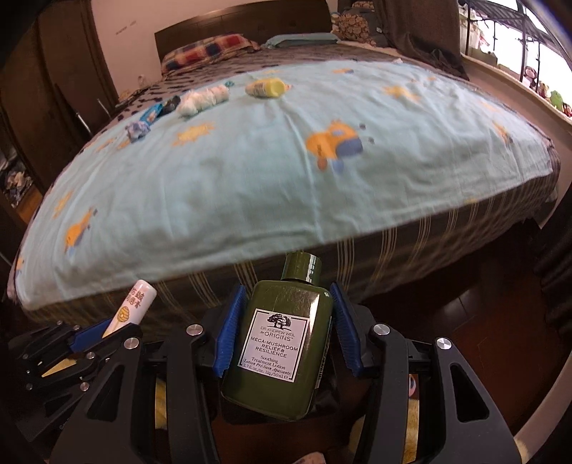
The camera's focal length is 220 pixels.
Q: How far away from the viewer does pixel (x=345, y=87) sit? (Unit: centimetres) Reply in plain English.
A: 26 cm from the camera.
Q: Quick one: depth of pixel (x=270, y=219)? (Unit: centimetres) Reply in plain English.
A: Estimated at 16 cm.
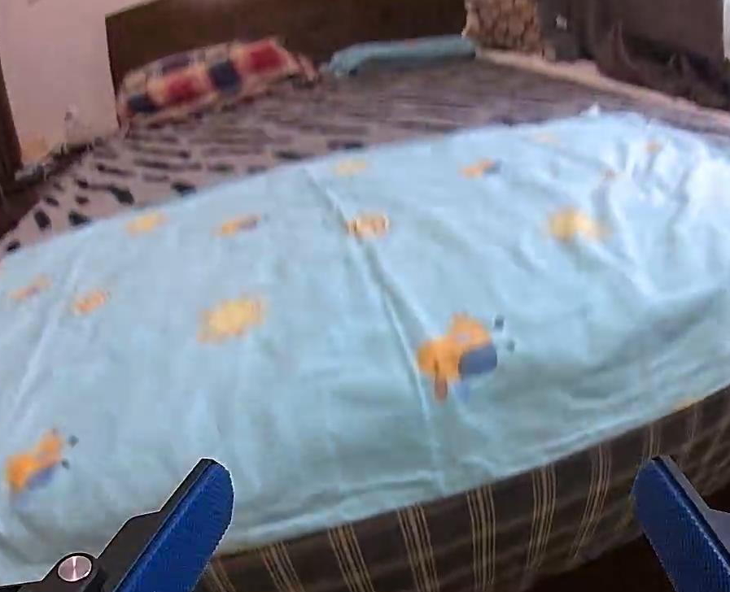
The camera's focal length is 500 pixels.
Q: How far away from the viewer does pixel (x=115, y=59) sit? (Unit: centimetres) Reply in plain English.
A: 173 cm from the camera.
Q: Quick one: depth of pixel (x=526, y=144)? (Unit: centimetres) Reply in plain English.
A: Estimated at 67 cm.
